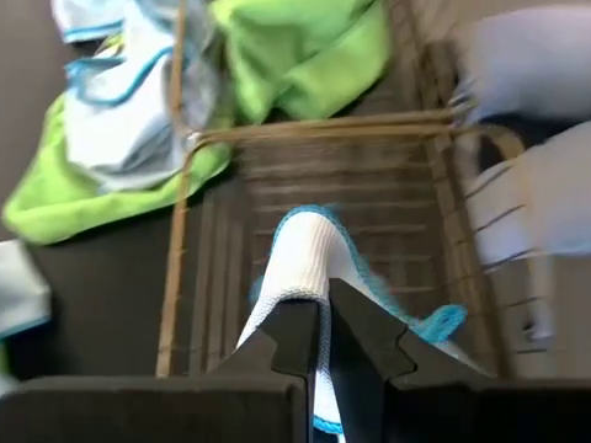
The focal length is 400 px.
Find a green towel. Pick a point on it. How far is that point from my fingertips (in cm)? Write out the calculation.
Where the fingertips would meet: at (321, 295), depth: about 11.0 cm
Green towel: at (307, 47), depth: about 41.4 cm
Forward = object depth - fingertip depth = 41.4 - 11.0 = 30.4 cm
Right of the fingertips: about 1.4 cm
Down from the fingertips: about -20.5 cm
Straight-line distance = sqrt(forward^2 + right^2 + down^2) = sqrt(30.4^2 + 1.4^2 + (-20.5)^2) = 36.7 cm
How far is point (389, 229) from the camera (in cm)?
37.6
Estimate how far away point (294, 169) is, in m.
0.41
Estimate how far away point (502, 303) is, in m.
0.35
